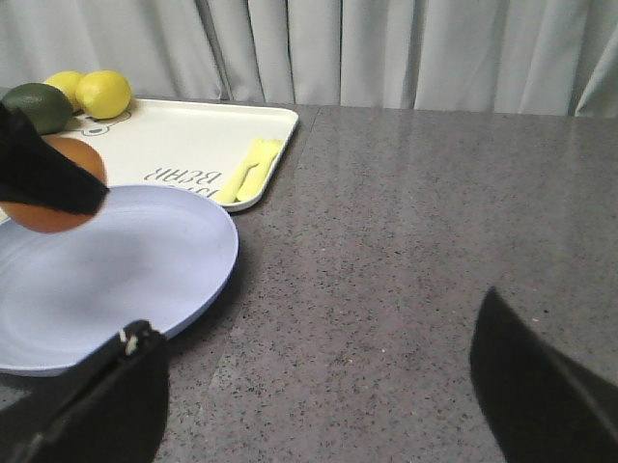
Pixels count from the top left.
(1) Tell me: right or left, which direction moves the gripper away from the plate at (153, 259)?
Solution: right
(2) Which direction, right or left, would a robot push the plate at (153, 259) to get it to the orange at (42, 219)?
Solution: left
